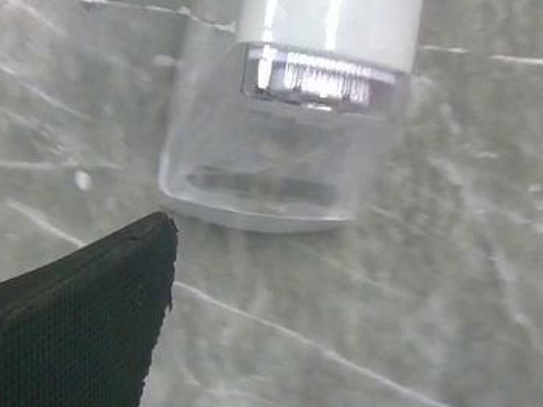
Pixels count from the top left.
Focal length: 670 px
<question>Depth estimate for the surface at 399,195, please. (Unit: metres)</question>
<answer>The camera is 0.340 metres from the surface at 399,195.</answer>
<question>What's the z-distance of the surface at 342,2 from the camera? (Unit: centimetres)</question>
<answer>The depth is 13.7 centimetres.</answer>
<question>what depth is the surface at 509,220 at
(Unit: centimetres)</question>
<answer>34.5 centimetres from the camera.</answer>
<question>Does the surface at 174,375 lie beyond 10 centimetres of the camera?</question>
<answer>yes</answer>
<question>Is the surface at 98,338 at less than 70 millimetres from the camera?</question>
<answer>no</answer>
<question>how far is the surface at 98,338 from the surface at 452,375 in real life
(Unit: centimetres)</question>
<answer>Somewhere around 26.1 centimetres.</answer>
